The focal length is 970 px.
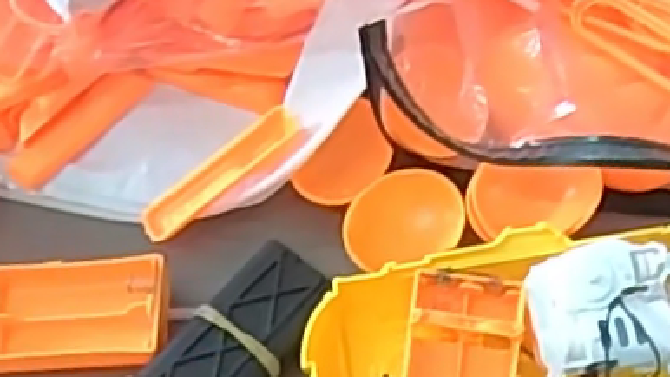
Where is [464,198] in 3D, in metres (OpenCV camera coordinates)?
(0.044, 0.004, 0.330)

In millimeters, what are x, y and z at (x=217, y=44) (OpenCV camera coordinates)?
(-41, -51, 341)

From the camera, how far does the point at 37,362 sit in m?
0.32

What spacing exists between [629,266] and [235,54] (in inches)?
5.98

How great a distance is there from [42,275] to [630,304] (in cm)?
18.9

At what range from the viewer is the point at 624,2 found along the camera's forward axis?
1.099 feet

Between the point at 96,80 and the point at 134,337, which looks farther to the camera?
the point at 96,80

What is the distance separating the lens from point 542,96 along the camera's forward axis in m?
0.31

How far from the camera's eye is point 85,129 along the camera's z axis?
0.36m

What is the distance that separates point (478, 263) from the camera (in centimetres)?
29.9

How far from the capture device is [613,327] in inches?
10.97

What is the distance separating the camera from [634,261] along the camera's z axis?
11.50 inches

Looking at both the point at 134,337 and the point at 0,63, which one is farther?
the point at 0,63

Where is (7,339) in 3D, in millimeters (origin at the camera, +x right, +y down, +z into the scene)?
(-105, 48, 322)

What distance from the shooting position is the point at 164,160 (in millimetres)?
358

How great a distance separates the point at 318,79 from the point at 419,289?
89mm

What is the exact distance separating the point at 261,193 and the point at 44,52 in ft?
0.30

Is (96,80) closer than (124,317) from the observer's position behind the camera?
No

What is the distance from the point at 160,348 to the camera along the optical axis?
1.010 ft

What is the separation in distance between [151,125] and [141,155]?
1.2 centimetres

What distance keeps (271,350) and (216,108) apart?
0.10 meters
